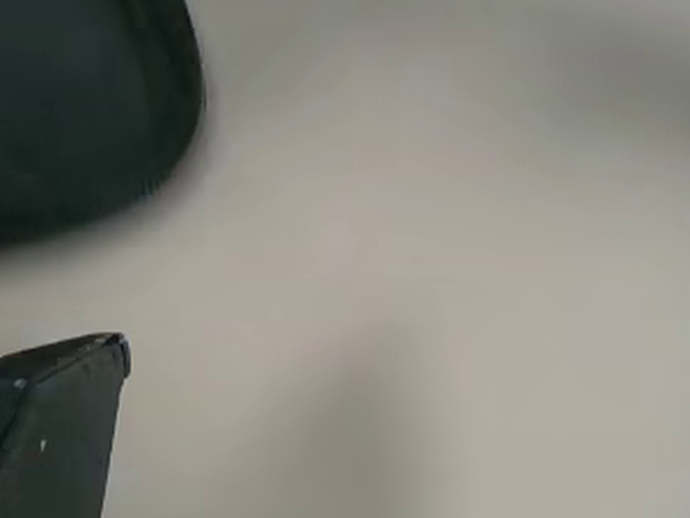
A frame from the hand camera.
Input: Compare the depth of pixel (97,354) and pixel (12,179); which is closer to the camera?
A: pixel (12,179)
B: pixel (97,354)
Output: B
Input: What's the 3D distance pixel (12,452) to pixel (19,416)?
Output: 0.4cm
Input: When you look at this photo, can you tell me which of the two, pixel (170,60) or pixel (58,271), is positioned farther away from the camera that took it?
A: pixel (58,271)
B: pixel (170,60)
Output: B
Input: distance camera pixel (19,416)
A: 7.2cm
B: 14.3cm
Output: A
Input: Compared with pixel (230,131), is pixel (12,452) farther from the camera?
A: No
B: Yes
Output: A
